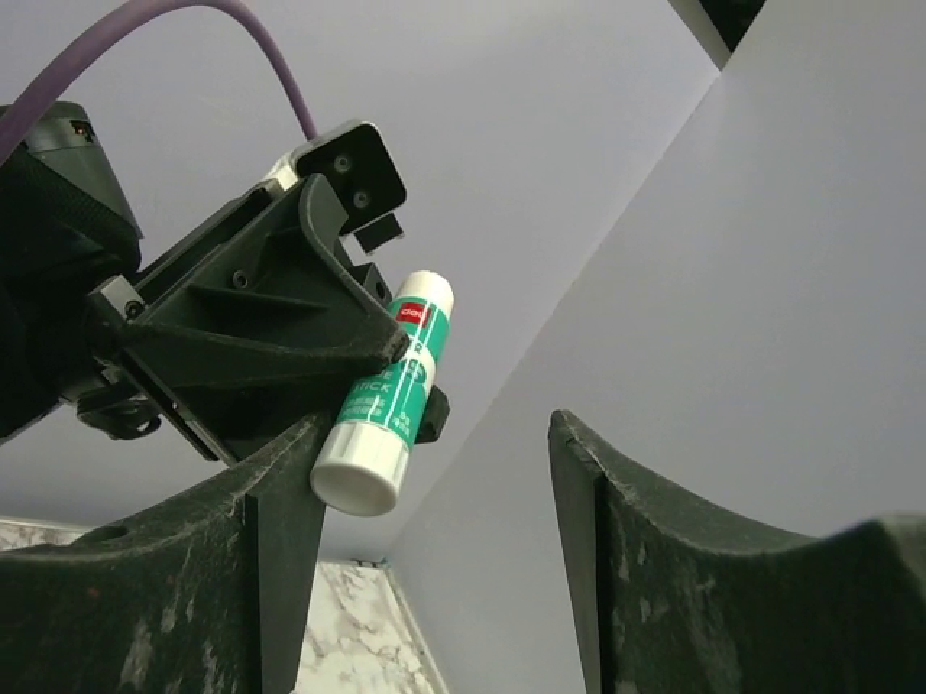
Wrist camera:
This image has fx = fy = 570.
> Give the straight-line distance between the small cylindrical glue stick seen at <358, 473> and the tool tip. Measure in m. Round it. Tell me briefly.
About 0.04 m.
